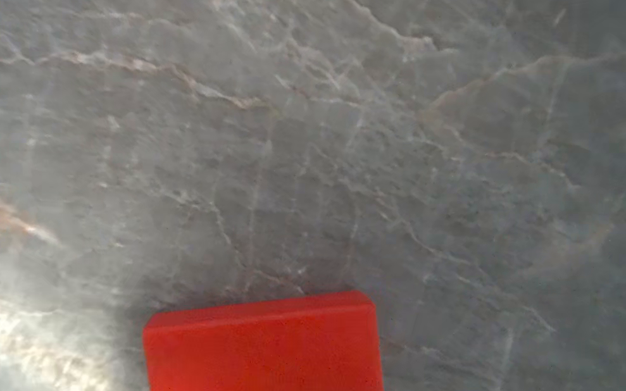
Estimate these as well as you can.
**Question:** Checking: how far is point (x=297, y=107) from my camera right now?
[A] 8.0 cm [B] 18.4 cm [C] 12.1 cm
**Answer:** C

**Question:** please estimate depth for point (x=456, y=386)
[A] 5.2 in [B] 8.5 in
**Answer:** A

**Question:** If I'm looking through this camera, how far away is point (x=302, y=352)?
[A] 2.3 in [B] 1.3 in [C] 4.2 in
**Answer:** C

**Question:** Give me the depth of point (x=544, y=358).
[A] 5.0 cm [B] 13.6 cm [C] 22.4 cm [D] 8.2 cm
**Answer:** B

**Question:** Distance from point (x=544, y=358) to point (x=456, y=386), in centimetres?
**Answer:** 2.5 cm

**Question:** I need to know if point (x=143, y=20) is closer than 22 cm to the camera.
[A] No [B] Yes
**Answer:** B

